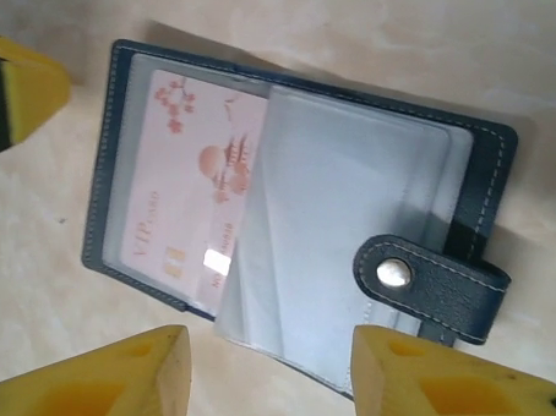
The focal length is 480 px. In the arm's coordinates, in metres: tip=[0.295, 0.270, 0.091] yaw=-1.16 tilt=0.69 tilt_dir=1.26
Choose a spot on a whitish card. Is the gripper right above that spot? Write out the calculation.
Whitish card: pixel (197, 189)
Spot straight below the gripper: (376, 280)
Offset right in the image ≈ -0.075 m
Offset up in the image ≈ 0.025 m
Image right, in the arm's axes = (cos(yaw), sin(yaw)) = (cos(-1.16), sin(-1.16)) = (0.399, -0.917)
Image up, in the arm's axes = (-sin(yaw), cos(yaw)) = (0.917, 0.399)
Move = offset right × image right + offset up × image up = -0.075 × (0.399, -0.917) + 0.025 × (0.917, 0.399) = (-0.007, 0.079) m
Goal = tip + move = (0.295, 0.270) + (-0.007, 0.079) = (0.288, 0.349) m
Distance to move = √((-0.007)² + 0.079²) = 0.079 m
Lined up (within 0.02 m)? 0.079 ≥ 0.02, so no
